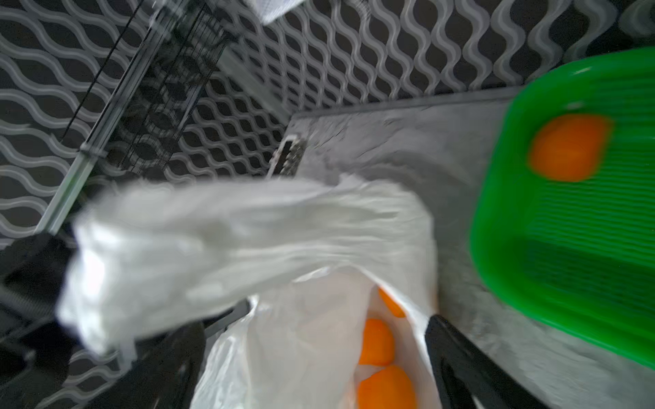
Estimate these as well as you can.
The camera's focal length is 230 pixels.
- sideways offset of the green basket located at x=563, y=240 from fingertips: right 29.4 cm
- side shift to align with the orange located at x=567, y=149: right 28.1 cm
- the green basket located at x=563, y=240 approach depth from the fingertips: 16.6 cm
- forward gap from the fingertips along the approach axis to the orange located at x=567, y=149: 19.5 cm
